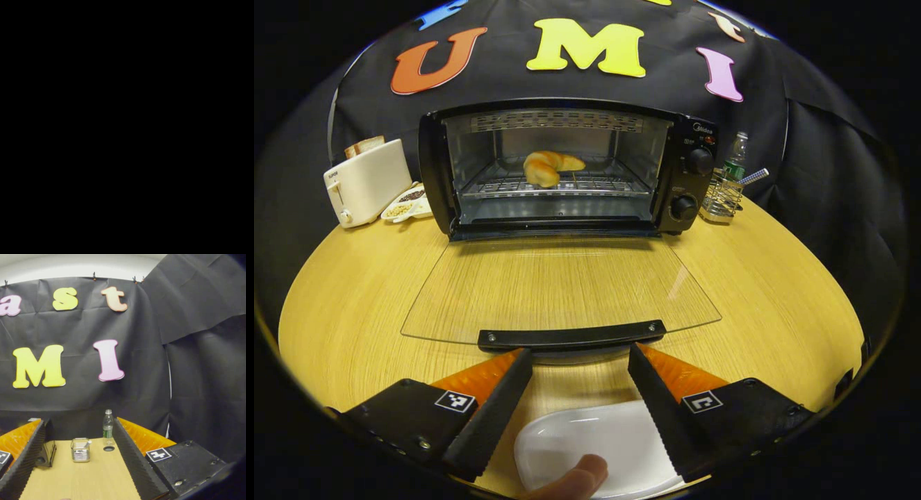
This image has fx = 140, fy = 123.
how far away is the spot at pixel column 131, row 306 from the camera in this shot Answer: roughly 0.961 m
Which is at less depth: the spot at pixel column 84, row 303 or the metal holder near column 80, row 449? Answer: the metal holder near column 80, row 449
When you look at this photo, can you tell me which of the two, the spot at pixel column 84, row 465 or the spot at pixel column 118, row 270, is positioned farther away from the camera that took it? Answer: the spot at pixel column 118, row 270
